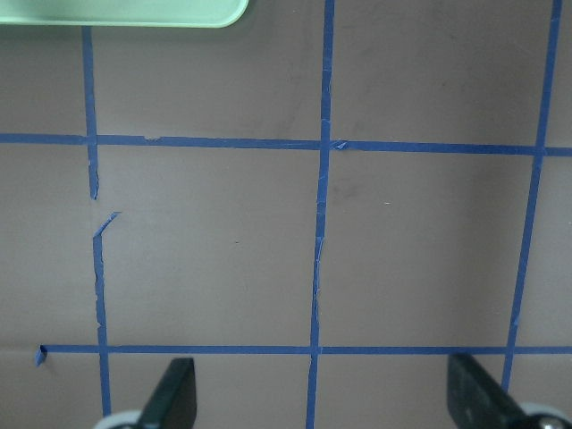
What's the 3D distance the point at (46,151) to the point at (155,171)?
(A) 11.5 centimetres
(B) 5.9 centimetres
(A)

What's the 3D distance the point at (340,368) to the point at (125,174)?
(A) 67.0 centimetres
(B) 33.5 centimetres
(B)

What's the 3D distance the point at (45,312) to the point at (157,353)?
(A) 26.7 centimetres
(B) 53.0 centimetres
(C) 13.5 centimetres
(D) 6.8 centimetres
(C)

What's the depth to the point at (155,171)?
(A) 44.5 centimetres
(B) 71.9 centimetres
(A)

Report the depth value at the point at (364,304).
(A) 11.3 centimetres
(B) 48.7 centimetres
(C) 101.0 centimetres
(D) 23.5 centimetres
(B)

